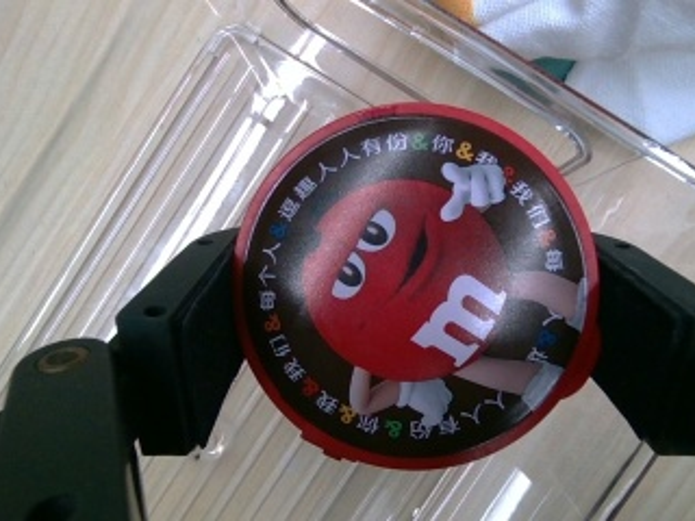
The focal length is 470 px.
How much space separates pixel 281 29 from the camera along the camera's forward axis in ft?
0.551

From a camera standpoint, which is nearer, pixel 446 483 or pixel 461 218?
pixel 461 218

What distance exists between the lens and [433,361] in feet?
0.245

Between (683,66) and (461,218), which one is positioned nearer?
(461,218)

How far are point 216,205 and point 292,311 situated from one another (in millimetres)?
103

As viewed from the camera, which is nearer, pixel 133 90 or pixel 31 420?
pixel 31 420

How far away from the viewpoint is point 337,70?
6.51 inches

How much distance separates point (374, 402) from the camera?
0.076m

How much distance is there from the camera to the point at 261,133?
0.552 feet

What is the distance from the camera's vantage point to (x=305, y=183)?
0.255 feet

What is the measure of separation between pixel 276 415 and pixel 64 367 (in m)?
0.109

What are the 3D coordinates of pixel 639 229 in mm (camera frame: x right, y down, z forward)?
(98, -11, 152)

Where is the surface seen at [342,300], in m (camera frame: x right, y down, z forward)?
(-0.001, 0.006, 0.076)

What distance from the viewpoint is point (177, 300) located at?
70 millimetres

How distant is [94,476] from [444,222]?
0.181 ft

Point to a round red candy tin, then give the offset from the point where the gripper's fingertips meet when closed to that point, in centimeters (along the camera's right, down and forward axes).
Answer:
[415, 285], offset (-0.6, 0.2, -3.6)

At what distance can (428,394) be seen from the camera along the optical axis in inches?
2.96
